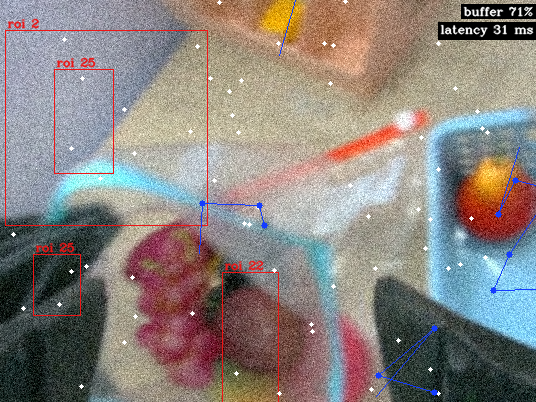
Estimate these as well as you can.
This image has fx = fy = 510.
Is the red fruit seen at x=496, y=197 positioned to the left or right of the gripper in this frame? right
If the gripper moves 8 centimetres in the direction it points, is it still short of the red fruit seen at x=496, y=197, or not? yes
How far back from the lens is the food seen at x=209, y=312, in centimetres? around 35.7 centimetres
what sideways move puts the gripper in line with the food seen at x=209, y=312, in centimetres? 2.3 centimetres to the left
